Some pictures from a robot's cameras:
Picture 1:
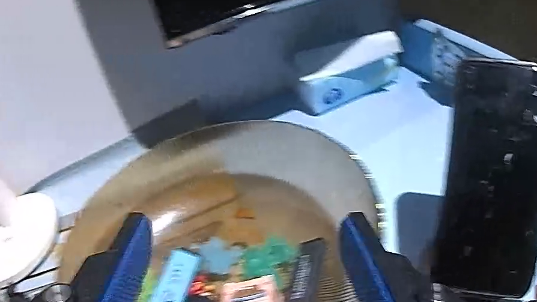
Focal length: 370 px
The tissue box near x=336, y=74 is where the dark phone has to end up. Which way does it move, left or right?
Left.
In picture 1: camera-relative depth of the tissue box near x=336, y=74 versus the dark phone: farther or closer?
Farther.
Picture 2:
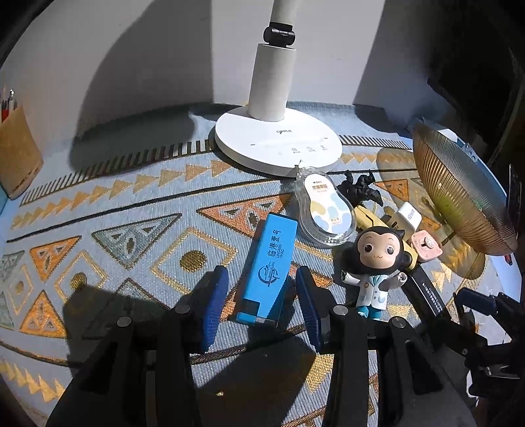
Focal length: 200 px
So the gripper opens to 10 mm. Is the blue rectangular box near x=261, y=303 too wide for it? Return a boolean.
True
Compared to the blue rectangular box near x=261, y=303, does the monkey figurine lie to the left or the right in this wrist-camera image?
Right.
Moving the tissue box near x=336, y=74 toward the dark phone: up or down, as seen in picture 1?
Down.
